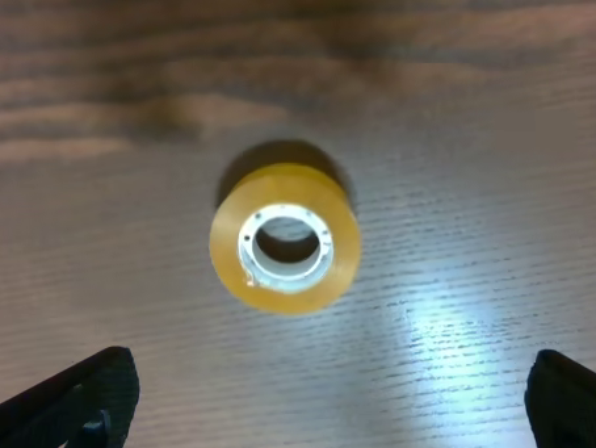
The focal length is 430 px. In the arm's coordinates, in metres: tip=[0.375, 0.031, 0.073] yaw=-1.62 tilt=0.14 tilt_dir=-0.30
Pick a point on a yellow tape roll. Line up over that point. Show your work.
Yellow tape roll: pixel (284, 242)
Going straight down, the gripper lands at: (319, 256)
Gap right in the picture ≈ -0.014 m
Gap up in the picture ≈ -0.001 m
Picture right, in the arm's axes = (cos(yaw), sin(yaw)) = (cos(-1.62), sin(-1.62)) = (-0.049, -0.999)
Picture up, in the arm's axes = (-sin(yaw), cos(yaw)) = (0.999, -0.049)
Move = gap right × picture right + gap up × picture up = -0.014 × (-0.049, -0.999) + (-0.001) × (0.999, -0.049) = (0.000, 0.014) m
Target = tip + move = (0.375, 0.031) + (0.000, 0.014) = (0.375, 0.045) m
Length of the move = √(0.000² + 0.014²) = 0.014 m
Lined up before the move (within 0.02 m)? 0.014 < 0.02, so yes
